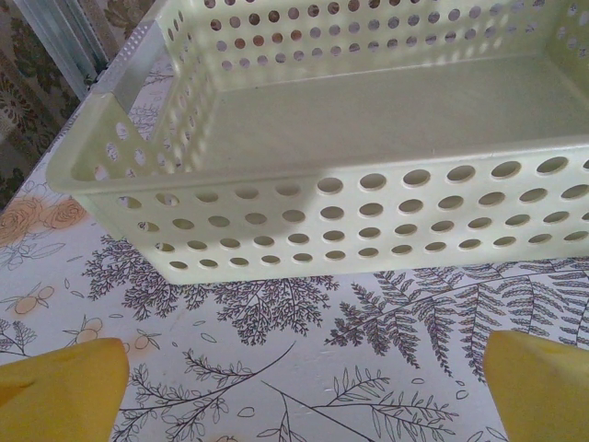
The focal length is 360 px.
Operator: How far do you reckon the point at 55,283 is from the point at 27,27 in mm?
Robot: 316 mm
Operator: How far do you reckon the point at 340,146 is from the point at 411,129 in mm?
Robot: 50 mm
Operator: How far do you reckon the point at 560,88 is from the point at 322,29 in mm?
Robot: 174 mm
